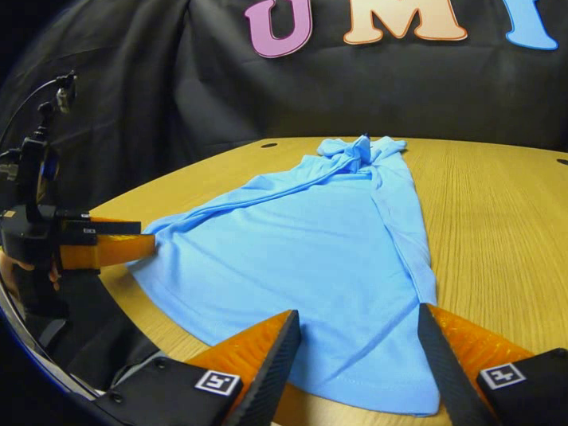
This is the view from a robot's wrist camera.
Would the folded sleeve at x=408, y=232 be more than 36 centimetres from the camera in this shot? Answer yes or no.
No.
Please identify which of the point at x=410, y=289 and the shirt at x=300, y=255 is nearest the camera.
The point at x=410, y=289.
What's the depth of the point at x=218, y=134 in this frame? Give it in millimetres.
About 958 millimetres.
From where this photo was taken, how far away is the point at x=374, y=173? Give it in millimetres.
About 350 millimetres.
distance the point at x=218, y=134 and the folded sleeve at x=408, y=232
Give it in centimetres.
About 91.8 centimetres.
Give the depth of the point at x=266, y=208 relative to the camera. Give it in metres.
About 0.326 metres.
